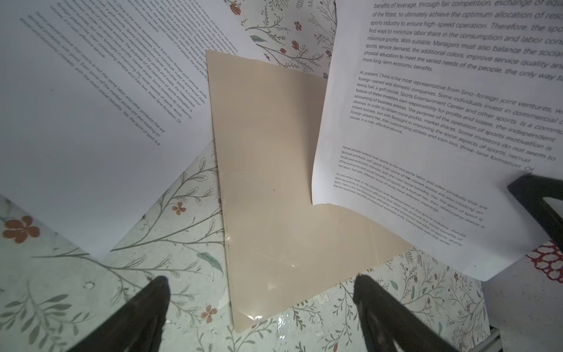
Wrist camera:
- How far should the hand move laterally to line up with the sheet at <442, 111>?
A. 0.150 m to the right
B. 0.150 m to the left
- A
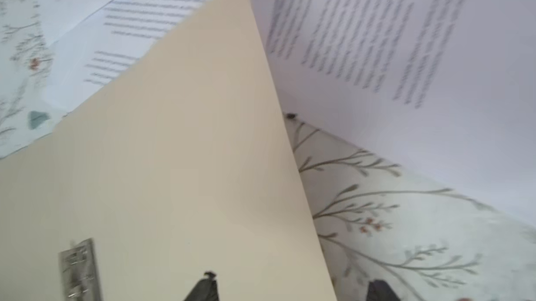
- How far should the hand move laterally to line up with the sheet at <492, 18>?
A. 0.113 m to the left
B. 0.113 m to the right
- B
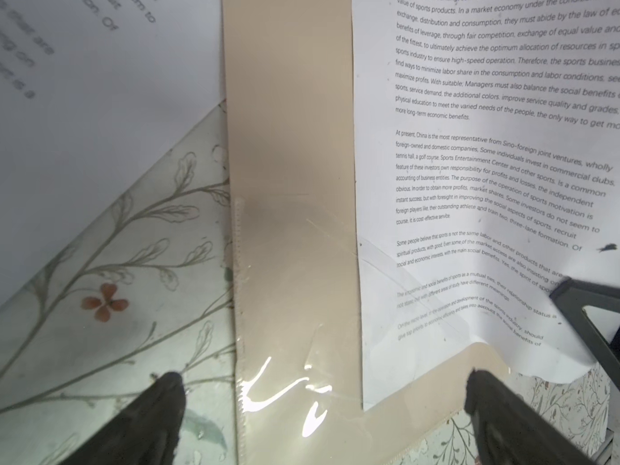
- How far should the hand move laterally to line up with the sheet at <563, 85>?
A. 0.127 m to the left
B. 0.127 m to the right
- B
